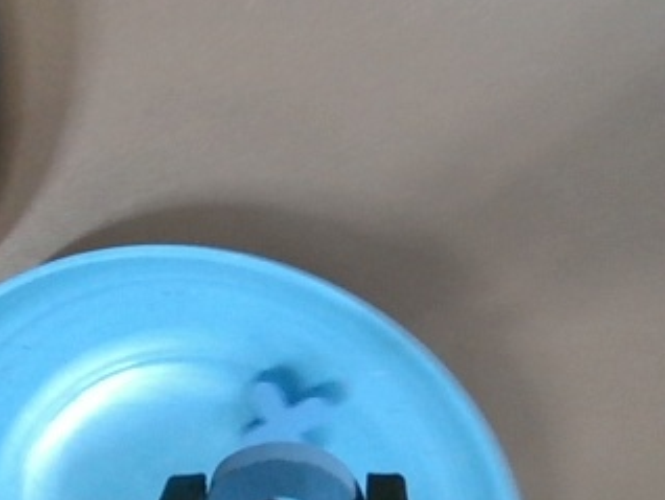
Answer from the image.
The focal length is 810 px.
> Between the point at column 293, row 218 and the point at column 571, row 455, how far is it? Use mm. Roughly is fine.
113
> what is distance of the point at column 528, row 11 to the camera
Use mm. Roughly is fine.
223
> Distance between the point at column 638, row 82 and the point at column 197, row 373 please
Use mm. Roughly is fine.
154
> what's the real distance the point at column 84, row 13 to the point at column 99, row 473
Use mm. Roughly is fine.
141
